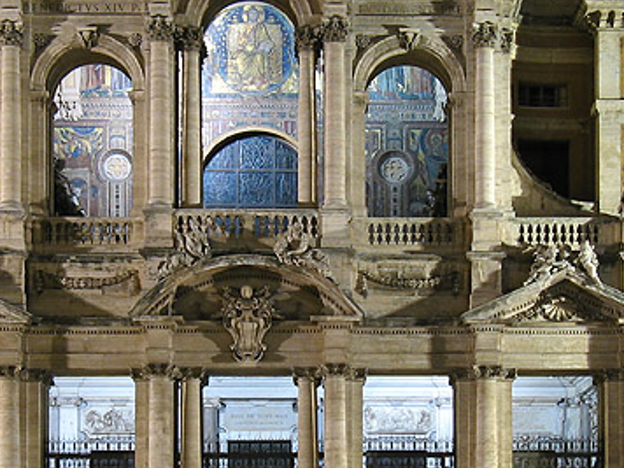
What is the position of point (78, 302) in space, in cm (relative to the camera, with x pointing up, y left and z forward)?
(-175, 597, 4837)

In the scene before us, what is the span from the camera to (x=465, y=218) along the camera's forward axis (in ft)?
159

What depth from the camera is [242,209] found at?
158 feet

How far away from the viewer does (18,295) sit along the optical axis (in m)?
47.9

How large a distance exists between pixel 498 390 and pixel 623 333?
3.40m

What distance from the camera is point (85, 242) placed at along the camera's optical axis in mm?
48789

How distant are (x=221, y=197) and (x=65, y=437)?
8040 mm

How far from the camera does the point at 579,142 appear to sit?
52.2m

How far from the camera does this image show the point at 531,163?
5310cm

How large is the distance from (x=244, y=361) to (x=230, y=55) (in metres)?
9.53

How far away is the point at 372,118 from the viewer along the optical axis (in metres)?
52.9

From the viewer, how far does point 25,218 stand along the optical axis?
4826 cm

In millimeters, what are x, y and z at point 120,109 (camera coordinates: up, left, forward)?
(3483, 5376, 53240)

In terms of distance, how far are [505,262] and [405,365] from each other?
369 centimetres

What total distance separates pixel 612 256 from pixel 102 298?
1308cm

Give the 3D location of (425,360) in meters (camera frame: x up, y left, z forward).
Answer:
(-3.19, -2.86, 47.80)

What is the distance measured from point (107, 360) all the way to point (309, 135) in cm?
769

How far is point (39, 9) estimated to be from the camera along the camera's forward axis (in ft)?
162
